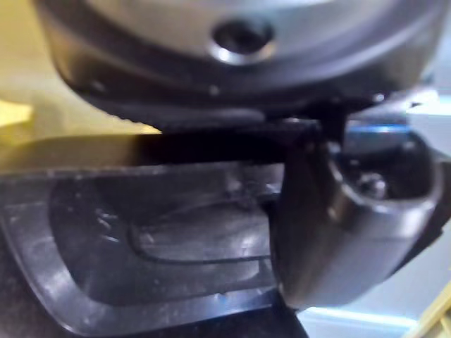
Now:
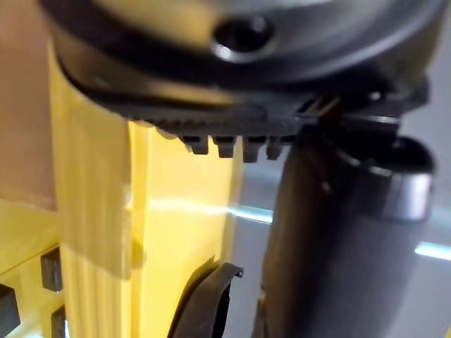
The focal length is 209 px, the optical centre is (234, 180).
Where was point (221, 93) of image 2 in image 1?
moved
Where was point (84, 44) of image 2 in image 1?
on the gripper
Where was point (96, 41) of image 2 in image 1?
on the gripper
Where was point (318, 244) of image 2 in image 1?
on the gripper
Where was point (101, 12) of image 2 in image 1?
on the gripper
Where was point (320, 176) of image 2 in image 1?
on the gripper
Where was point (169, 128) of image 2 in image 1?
on the gripper
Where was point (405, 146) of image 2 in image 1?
on the gripper
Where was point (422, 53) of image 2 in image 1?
on the gripper
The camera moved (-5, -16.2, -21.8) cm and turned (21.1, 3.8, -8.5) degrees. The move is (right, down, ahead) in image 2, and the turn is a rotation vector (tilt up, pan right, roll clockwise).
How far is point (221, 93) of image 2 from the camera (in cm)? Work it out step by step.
Same point in image 1: it moved, so can't triangulate
Depth: about 5.1 cm
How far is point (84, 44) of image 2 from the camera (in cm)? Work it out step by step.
Same point in image 1: it moves with the camera, so can't triangulate
Depth: about 4.4 cm
